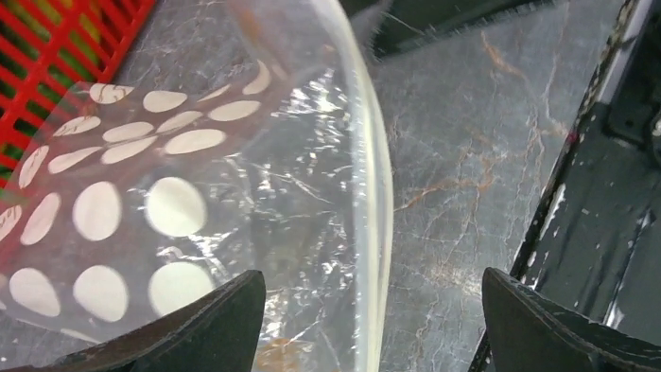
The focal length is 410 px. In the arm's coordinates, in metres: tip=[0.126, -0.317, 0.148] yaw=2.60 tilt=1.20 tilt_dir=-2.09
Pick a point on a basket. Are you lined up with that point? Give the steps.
Basket: pixel (45, 43)
Where the gripper would land if lowered straight down: (376, 294)
Offset right in the image ≈ -0.220 m
Offset up in the image ≈ 0.172 m
Image right, in the arm's axes = (cos(yaw), sin(yaw)) = (cos(2.60), sin(2.60)) = (-0.857, 0.516)
Image up, in the arm's axes = (-sin(yaw), cos(yaw)) = (-0.516, -0.857)
Move = offset right × image right + offset up × image up = -0.220 × (-0.857, 0.516) + 0.172 × (-0.516, -0.857) = (0.100, -0.261) m
New position = tip + move = (0.126, -0.317) + (0.100, -0.261) = (0.226, -0.578) m
Distance to move = √(0.100² + (-0.261)²) = 0.280 m
Lined up (within 0.02 m)? 0.280 ≥ 0.02, so no
